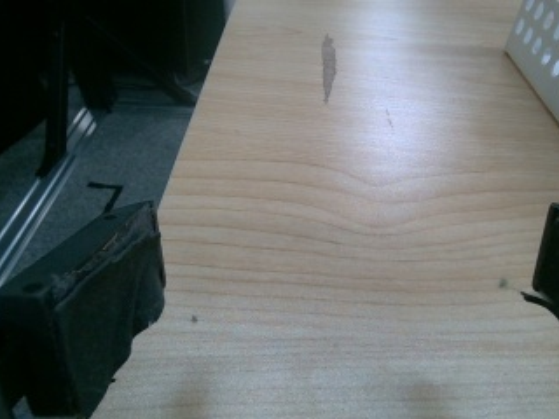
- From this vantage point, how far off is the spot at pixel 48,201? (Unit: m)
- 1.22 metres
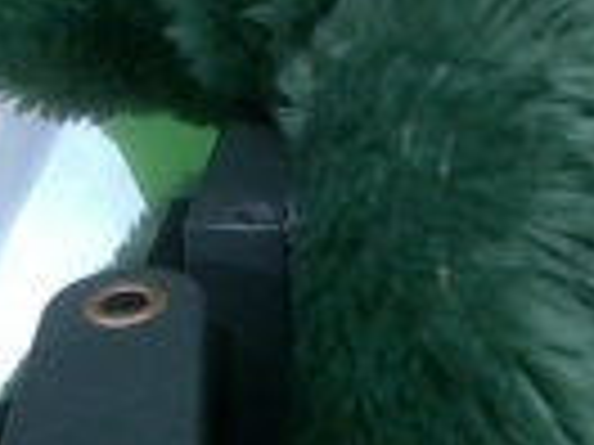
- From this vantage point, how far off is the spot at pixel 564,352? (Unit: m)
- 0.06 metres
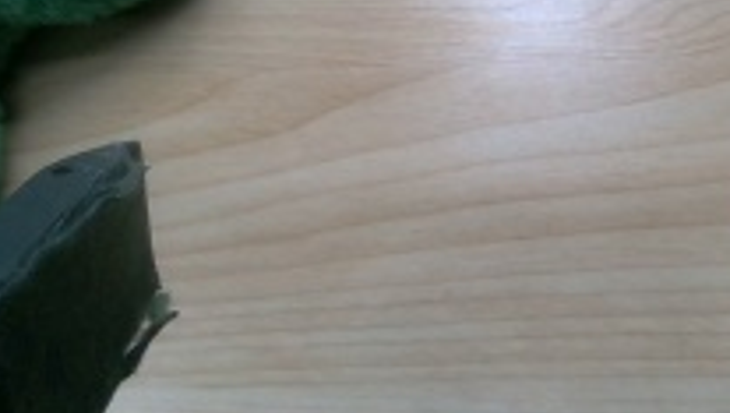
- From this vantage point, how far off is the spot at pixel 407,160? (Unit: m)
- 0.17 metres
